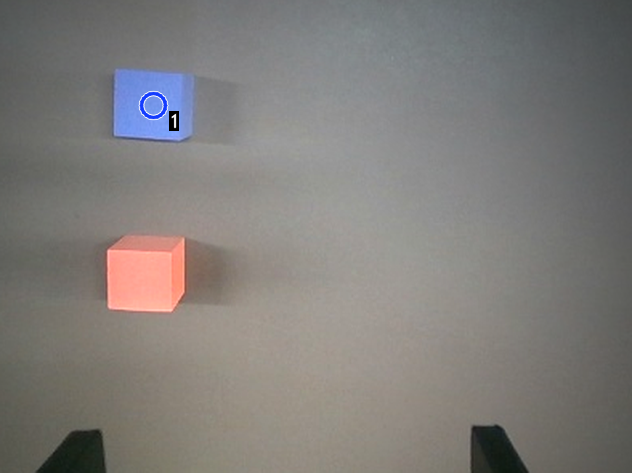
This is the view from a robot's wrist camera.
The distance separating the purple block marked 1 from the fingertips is 44.8 centimetres.
